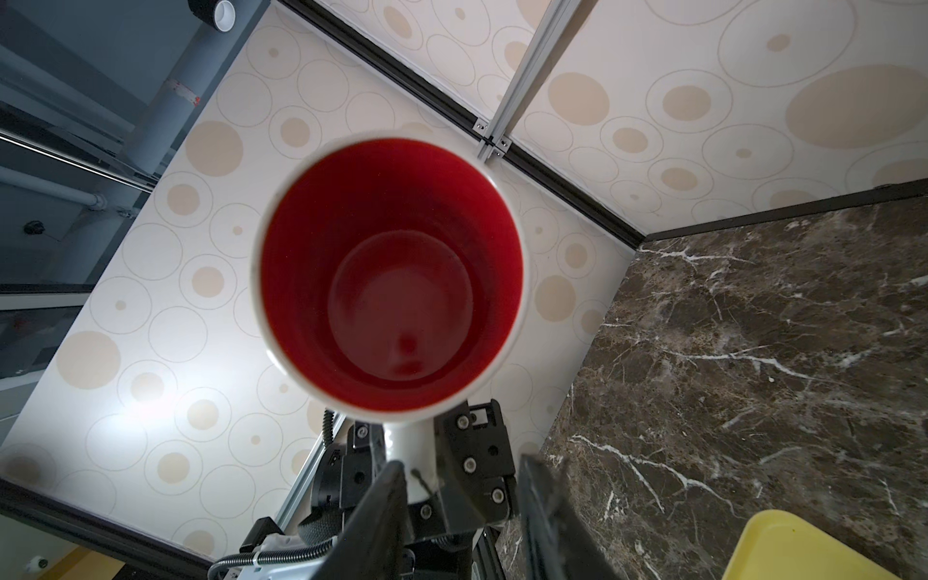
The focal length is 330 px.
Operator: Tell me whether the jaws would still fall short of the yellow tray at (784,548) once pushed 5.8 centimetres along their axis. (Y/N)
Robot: Y
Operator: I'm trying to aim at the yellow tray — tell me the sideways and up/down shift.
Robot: right: 30.0 centimetres, then down: 25.1 centimetres
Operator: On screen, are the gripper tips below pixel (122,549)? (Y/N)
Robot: N
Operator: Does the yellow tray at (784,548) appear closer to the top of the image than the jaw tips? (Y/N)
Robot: N
